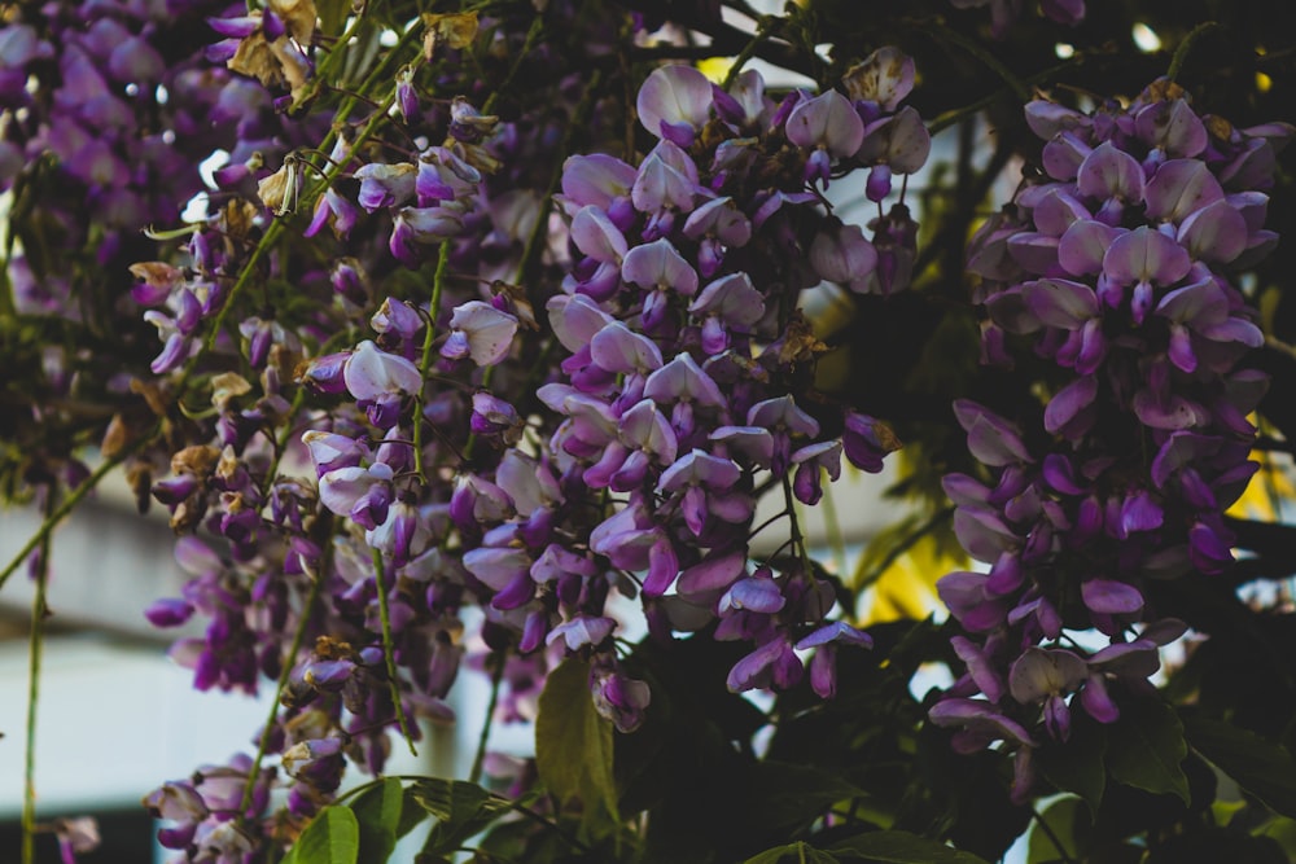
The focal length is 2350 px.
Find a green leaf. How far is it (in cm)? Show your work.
Pixel: (576, 746)
Edges: (559, 666), (596, 833)
Apparent span = sqrt((596 - 559)^2 + (833 - 666)^2) = 171 px
True span: about 5.0 cm
Depth = focal length * true span / apparent span = 2350 * 5.0 / 171 = 68.7 cm
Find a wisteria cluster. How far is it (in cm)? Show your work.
Pixel: (1107, 407)
Edges: (1019, 790), (1174, 86)
Apparent span = sqrt((1174 - 1019)^2 + (790 - 86)^2) = 721 px
True span: about 20.2 cm
Depth = focal length * true span / apparent span = 2350 * 20.2 / 721 = 65.8 cm
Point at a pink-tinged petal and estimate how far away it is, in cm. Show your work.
Pixel: (979, 720)
Edges: (932, 706), (1034, 741)
Apparent span = sqrt((1034 - 932)^2 + (741 - 706)^2) = 108 px
True span: about 3.1 cm
Depth = focal length * true span / apparent span = 2350 * 3.1 / 108 = 67.5 cm
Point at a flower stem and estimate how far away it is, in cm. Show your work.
Pixel: (283, 682)
Edges: (239, 816), (329, 547)
Apparent span = sqrt((329 - 239)^2 + (816 - 547)^2) = 284 px
True span: about 8.8 cm
Depth = focal length * true span / apparent span = 2350 * 8.8 / 284 = 72.8 cm
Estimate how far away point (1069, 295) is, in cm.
63.7
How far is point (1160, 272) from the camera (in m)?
0.628
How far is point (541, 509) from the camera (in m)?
0.661
